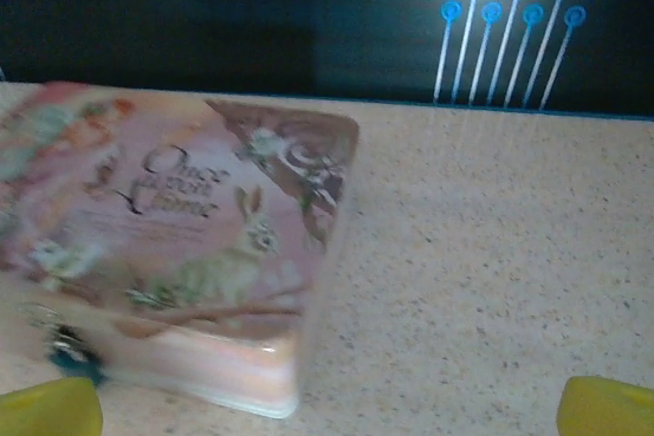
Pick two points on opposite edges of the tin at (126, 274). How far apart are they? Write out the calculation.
True size ≈ 19.4 cm
Opposite edges: (107, 379), (161, 93)
Size in pixels = √((161 - 107)² + (379 - 93)²) = 291 px
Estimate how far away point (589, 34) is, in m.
0.43
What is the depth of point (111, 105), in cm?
32.2
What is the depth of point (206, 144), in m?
0.29
